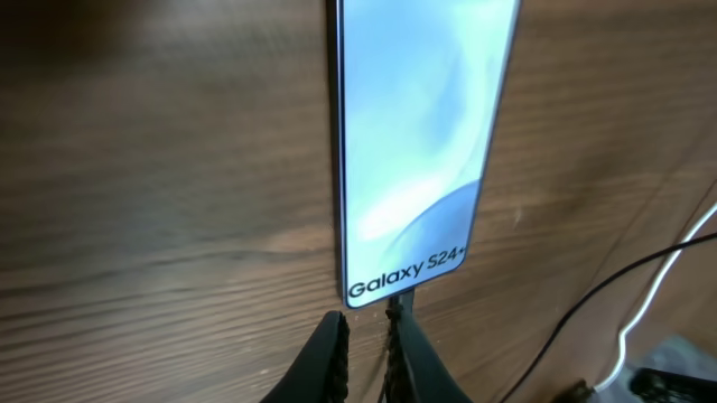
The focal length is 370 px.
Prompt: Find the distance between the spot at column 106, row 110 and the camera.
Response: 9.8 cm

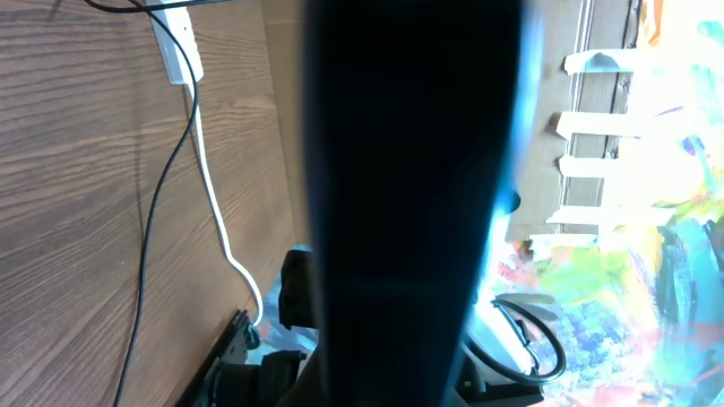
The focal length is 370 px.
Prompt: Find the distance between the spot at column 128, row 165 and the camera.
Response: 43.0 cm

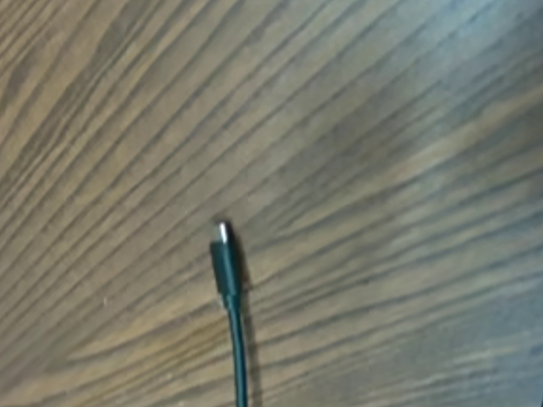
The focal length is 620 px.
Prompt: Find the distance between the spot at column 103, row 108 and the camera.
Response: 24.5 cm

